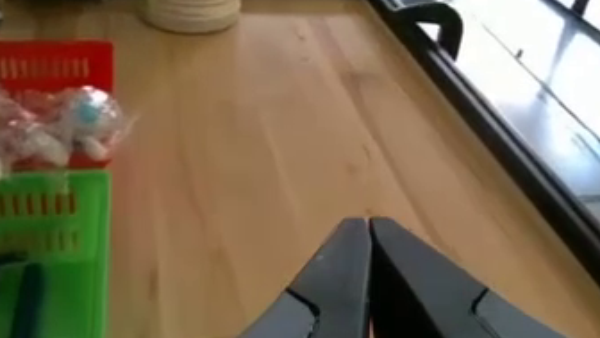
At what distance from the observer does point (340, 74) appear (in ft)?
1.816

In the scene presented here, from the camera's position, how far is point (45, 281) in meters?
0.320

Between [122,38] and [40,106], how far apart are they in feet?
0.567

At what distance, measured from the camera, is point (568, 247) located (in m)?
0.393

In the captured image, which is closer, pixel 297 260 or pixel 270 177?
pixel 297 260

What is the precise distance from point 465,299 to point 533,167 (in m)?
0.402

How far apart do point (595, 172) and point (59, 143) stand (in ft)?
6.627

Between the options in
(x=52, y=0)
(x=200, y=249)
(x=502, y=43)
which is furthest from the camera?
(x=502, y=43)

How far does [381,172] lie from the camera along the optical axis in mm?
440

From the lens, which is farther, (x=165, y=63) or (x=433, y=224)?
(x=165, y=63)

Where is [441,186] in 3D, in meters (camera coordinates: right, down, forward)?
(0.108, 0.013, 0.434)

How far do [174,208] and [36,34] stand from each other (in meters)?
0.278

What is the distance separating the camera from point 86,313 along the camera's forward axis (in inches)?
12.10

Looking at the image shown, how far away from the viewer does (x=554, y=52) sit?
8.991 feet

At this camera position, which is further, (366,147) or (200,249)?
(366,147)

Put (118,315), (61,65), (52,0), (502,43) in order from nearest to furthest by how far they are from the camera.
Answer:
(118,315) → (61,65) → (52,0) → (502,43)

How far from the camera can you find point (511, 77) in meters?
2.475

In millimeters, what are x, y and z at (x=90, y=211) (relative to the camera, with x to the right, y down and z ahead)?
(-113, 23, 318)

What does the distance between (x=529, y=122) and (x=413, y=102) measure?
183.5 centimetres

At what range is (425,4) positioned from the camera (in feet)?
2.056

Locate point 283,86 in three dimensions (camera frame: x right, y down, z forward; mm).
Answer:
(-15, -75, 523)

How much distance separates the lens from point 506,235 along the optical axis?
0.398 meters

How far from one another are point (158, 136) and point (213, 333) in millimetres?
182
